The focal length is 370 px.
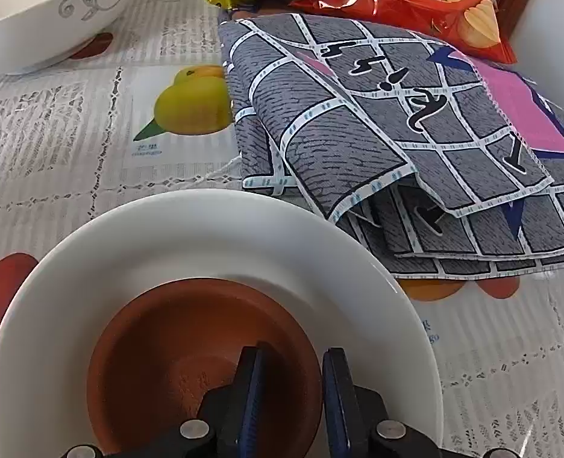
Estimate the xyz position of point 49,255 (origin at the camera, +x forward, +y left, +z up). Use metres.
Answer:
(0.091, 0.067, -0.006)

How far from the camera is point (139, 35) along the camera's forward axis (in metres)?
0.272

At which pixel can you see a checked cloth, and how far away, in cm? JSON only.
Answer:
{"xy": [406, 126], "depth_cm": 18.9}

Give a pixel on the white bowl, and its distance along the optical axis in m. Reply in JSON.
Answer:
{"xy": [141, 240], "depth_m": 0.107}

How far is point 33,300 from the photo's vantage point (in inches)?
3.36

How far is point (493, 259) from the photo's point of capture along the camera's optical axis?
0.165 meters

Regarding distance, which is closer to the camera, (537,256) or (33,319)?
(33,319)

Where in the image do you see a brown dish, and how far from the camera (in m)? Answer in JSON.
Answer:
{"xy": [189, 367], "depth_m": 0.115}

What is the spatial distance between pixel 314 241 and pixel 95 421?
8.7cm

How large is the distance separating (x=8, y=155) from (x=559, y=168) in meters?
0.356

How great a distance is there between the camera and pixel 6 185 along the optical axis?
172mm

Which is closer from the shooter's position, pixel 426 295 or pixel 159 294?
pixel 159 294

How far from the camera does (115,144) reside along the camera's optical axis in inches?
7.71

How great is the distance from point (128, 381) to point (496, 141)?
22.9 centimetres

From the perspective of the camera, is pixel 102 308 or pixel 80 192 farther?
pixel 80 192

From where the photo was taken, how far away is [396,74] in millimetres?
204

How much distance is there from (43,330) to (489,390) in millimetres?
181

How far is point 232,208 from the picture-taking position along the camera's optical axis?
0.111 metres

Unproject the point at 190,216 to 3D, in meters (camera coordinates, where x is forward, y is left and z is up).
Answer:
(0.110, 0.028, 0.004)

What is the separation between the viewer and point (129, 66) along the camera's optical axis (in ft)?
0.797
